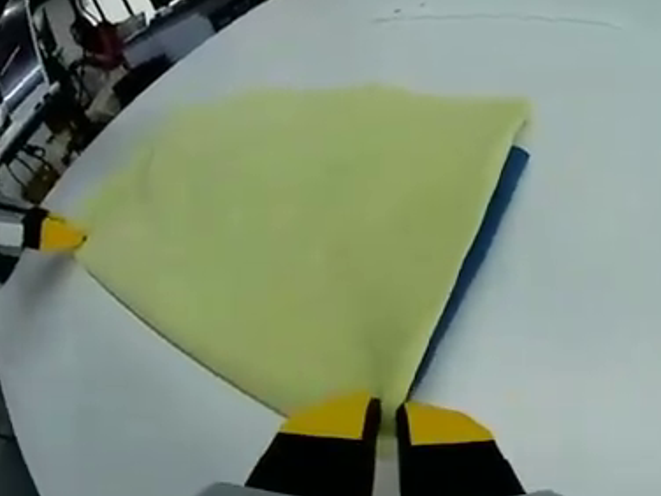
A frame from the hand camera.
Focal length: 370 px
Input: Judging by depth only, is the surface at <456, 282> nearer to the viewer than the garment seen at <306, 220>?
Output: yes
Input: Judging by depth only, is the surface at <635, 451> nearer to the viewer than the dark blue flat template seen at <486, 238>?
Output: yes
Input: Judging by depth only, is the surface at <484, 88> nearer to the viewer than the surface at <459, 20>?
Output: yes
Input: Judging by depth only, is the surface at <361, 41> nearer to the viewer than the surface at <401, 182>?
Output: no
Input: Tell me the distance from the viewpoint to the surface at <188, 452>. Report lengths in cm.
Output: 14.1 cm
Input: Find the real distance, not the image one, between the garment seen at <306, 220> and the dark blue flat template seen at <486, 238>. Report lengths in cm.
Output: 9.2 cm
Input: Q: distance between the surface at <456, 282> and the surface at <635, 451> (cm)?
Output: 9.8 cm
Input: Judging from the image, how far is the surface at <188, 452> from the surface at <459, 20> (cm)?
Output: 42.0 cm
